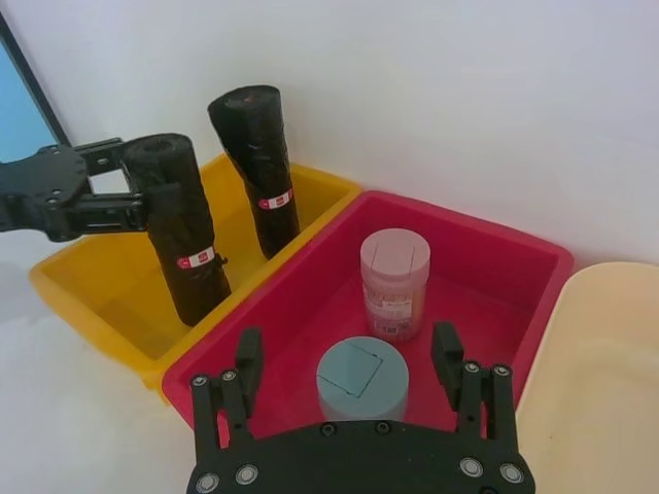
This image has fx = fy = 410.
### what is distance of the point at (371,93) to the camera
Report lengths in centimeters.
33.1

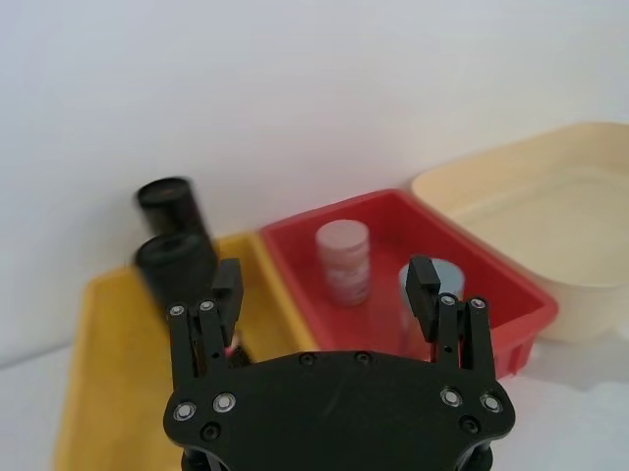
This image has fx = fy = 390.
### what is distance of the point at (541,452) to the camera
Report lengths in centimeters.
28.5

